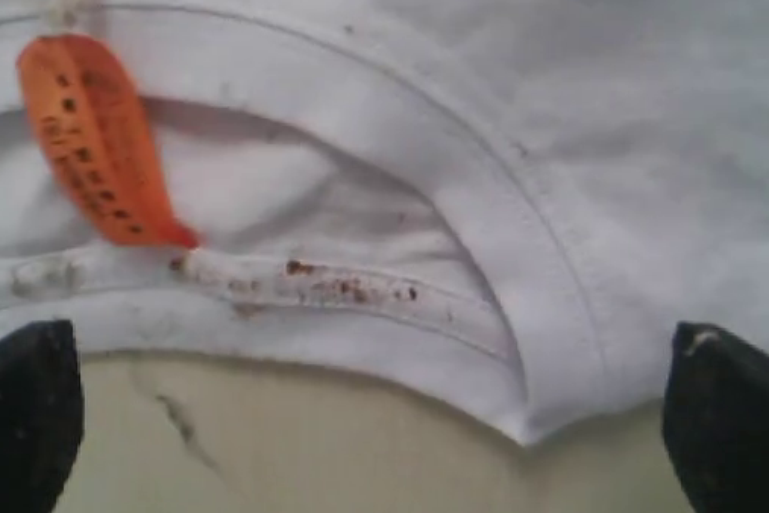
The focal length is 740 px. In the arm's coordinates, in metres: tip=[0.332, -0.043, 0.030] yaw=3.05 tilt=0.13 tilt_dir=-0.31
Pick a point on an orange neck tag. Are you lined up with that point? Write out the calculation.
Orange neck tag: pixel (94, 143)
Going straight down, the gripper lands at: (403, 266)
Offset right in the picture ≈ -0.058 m
Offset up in the picture ≈ 0.029 m
Picture right, in the arm's axes = (cos(yaw), sin(yaw)) = (cos(3.05), sin(3.05)) = (-0.996, 0.091)
Picture up, in the arm's axes = (-sin(yaw), cos(yaw)) = (-0.091, -0.996)
Move = offset right × picture right + offset up × picture up = -0.058 × (-0.996, 0.091) + 0.029 × (-0.091, -0.996) = (0.055, -0.034) m
Target = tip + move = (0.332, -0.043) + (0.055, -0.034) = (0.387, -0.077) m
Length of the move = √(0.055² + (-0.034)²) = 0.065 m
Lined up (within 0.02 m)? 0.065 ≥ 0.02, so no
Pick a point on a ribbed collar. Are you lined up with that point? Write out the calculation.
Ribbed collar: pixel (390, 134)
Going straight down, the gripper lands at: (403, 266)
Offset right in the picture ≈ -0.003 m
Offset up in the picture ≈ 0.029 m
Picture right, in the arm's axes = (cos(yaw), sin(yaw)) = (cos(3.05), sin(3.05)) = (-0.996, 0.091)
Picture up, in the arm's axes = (-sin(yaw), cos(yaw)) = (-0.091, -0.996)
Move = offset right × picture right + offset up × picture up = -0.003 × (-0.996, 0.091) + 0.029 × (-0.091, -0.996) = (0.000, -0.029) m
Target = tip + move = (0.332, -0.043) + (0.000, -0.029) = (0.332, -0.072) m
Length of the move = √(0.000² + (-0.029)²) = 0.029 m
Lined up (within 0.02 m)? 0.029 ≥ 0.02, so no
